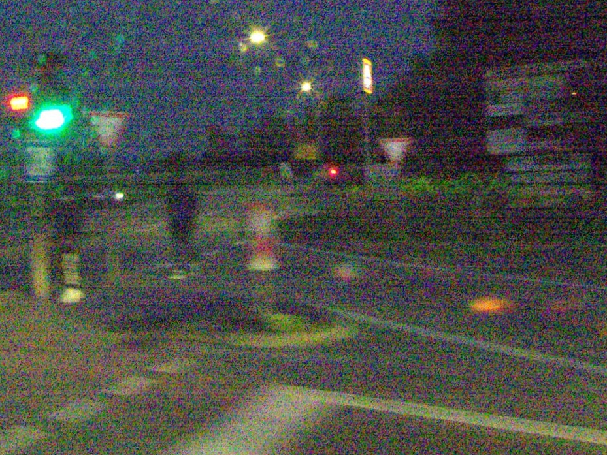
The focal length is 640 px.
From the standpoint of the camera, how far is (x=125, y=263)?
14145 millimetres

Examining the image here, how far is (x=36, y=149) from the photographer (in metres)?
8.86

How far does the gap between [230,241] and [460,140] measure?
10670 millimetres

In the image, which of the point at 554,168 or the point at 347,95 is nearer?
the point at 554,168

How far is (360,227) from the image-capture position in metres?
20.9

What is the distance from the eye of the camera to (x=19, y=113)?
341 inches

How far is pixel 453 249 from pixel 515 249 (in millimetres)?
1355

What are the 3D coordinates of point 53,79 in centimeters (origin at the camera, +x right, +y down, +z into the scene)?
(-360, -206, 872)

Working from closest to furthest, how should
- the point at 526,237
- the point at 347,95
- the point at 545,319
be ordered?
the point at 545,319 < the point at 526,237 < the point at 347,95

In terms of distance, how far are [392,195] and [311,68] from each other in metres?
6.13

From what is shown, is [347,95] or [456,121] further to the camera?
[347,95]

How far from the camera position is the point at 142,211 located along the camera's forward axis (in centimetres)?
3805

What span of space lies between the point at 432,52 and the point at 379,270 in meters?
15.7

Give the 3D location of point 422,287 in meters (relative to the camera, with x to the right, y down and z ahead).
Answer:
(1.84, 0.92, 10.98)

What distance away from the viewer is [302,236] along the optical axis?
19.6 m

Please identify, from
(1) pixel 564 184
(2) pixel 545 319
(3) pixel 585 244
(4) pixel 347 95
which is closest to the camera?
(2) pixel 545 319

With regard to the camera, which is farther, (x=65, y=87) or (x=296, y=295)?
(x=296, y=295)

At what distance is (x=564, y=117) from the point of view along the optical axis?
23912 millimetres

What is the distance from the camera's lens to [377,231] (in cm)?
1917

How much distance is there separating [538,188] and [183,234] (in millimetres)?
16349

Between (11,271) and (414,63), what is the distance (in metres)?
21.0

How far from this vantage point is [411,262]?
14573mm

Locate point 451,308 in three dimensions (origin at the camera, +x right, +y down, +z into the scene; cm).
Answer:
(188, 100, 902)
